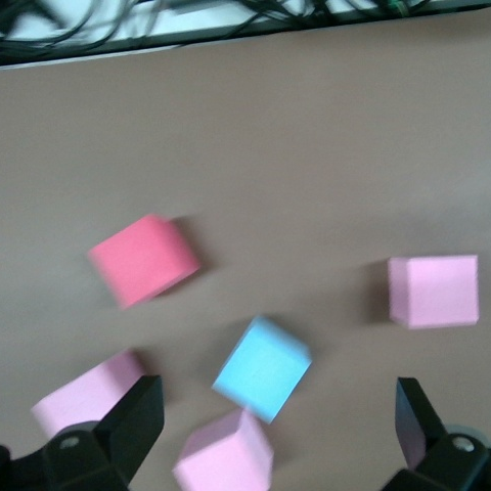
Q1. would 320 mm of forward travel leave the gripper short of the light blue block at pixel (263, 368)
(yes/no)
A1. no

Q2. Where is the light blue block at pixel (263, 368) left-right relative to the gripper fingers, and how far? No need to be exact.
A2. left 25 mm

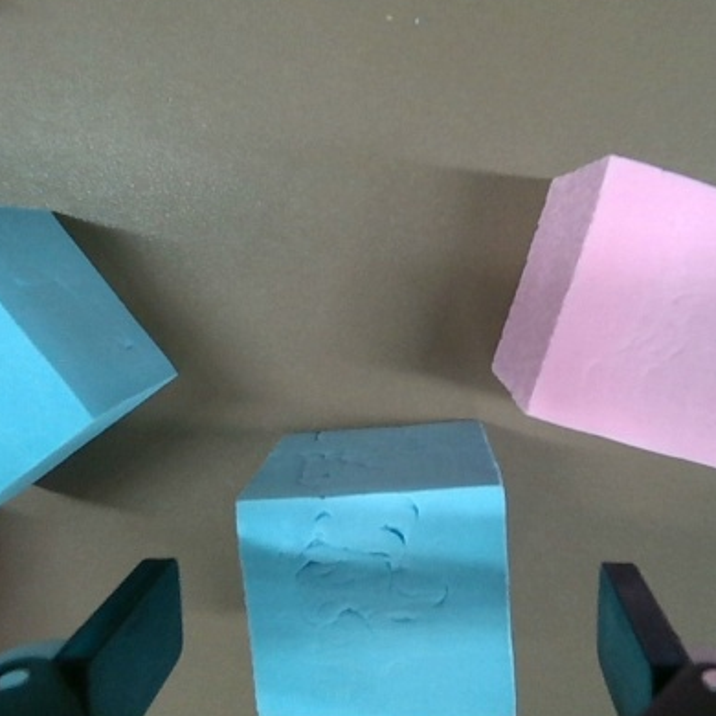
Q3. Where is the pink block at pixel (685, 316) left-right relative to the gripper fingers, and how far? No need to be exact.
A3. right 66 mm

